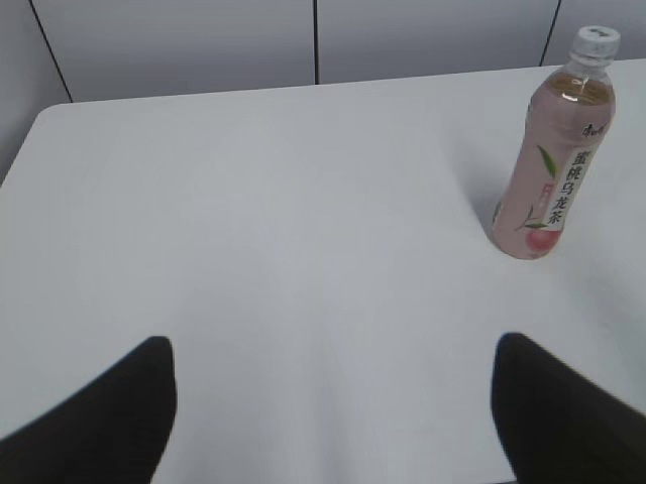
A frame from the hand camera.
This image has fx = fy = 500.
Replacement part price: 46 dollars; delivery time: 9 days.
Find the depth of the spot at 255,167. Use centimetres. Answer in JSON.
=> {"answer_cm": 55}
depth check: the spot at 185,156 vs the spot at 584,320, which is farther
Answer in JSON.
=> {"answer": "spot at 185,156"}
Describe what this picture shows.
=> A pinkish bottle with a white cap and Chinese writing on its label stands on a white surface, with two dark gripper fingers at the bottom edge of the view.
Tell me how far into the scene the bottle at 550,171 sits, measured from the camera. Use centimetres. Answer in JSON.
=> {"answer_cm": 40}
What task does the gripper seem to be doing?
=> Probably approaching a drink bottle to grasp it
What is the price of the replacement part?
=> 46 dollars
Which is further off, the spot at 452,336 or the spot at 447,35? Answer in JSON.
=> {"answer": "spot at 447,35"}
